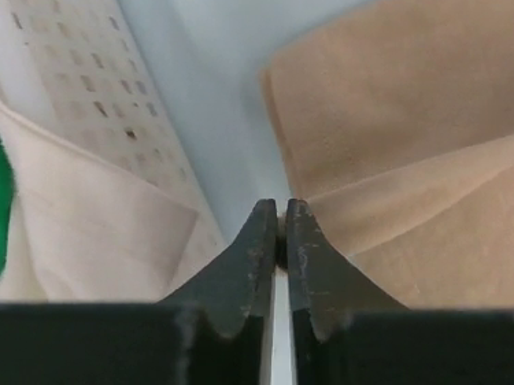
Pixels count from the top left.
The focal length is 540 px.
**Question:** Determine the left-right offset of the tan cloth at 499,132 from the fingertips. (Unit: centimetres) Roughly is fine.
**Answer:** right: 8 cm

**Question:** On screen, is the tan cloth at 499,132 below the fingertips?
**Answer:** no

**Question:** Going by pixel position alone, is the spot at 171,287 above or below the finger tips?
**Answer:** below

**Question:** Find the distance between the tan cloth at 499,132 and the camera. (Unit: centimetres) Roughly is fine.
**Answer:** 20 cm

